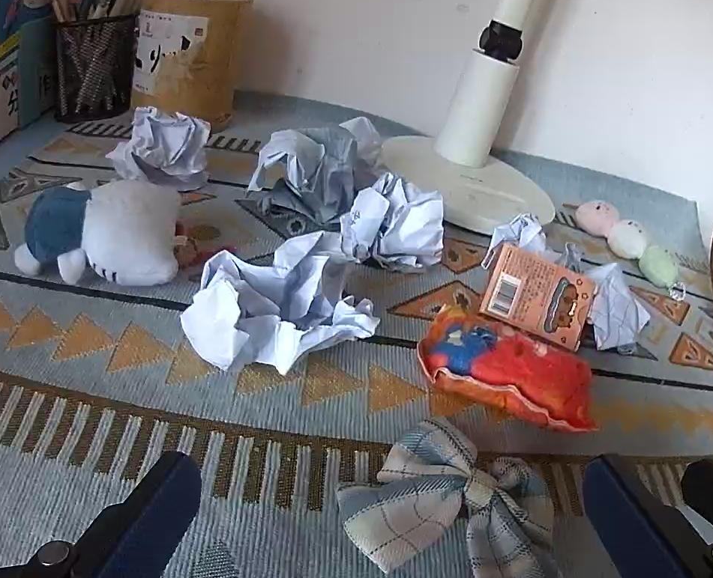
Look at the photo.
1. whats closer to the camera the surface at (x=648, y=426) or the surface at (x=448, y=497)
The surface at (x=448, y=497) is in front.
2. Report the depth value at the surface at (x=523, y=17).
Its depth is about 31.2 cm.
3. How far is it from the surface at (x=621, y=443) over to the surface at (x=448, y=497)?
They're about 11.3 cm apart.
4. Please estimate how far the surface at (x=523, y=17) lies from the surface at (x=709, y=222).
approx 39.9 cm
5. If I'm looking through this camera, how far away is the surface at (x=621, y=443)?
18.7 cm from the camera.
